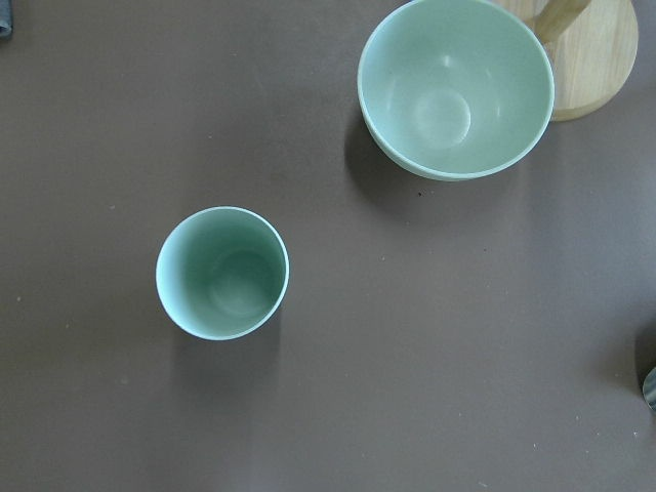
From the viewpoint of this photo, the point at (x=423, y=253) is 36.1cm away.
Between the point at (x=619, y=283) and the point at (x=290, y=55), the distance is 31.2cm.
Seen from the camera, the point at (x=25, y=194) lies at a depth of 36.0cm.
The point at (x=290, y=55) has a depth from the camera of 38.3cm.
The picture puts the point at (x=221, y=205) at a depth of 36.3cm.
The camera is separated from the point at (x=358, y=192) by 36.7cm.
